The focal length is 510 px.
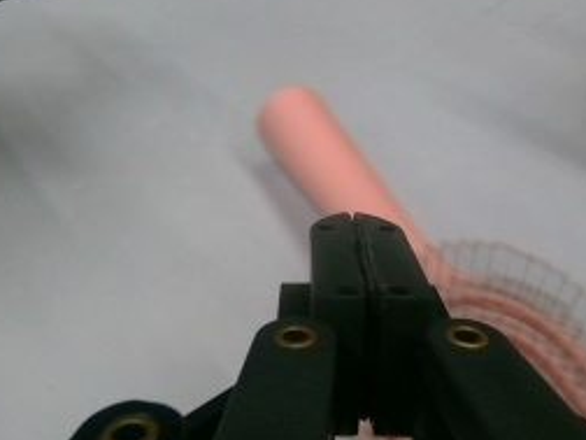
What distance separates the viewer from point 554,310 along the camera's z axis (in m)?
0.15

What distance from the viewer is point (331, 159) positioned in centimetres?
17.4

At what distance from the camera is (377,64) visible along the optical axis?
0.819 ft

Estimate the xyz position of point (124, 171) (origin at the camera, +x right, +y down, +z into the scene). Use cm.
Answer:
(-7.1, -2.0, 21.8)

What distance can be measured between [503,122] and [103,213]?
6.63 inches

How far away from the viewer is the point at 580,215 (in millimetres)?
175

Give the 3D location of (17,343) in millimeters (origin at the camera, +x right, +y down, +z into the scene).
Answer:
(-91, 41, 167)

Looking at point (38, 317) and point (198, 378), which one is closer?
point (198, 378)

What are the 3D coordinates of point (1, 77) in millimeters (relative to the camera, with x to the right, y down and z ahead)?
(-156, -76, 278)

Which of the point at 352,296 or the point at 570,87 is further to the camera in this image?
the point at 570,87

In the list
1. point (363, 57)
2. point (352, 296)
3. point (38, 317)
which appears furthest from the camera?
point (363, 57)

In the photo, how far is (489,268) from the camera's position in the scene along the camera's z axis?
0.17 m

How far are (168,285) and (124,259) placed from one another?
2.2 centimetres

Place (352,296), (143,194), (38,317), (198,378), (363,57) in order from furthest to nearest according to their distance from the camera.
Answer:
1. (363,57)
2. (143,194)
3. (38,317)
4. (198,378)
5. (352,296)

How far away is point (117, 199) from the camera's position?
0.679 ft

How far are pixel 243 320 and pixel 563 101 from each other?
0.17 metres

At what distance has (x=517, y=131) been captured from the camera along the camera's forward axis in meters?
0.21

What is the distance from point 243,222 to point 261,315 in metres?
0.04

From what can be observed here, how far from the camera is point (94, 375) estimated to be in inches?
6.16

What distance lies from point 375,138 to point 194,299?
3.97 inches

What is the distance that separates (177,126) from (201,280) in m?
0.09

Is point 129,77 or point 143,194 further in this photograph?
point 129,77

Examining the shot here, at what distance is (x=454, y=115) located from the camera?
0.22 metres
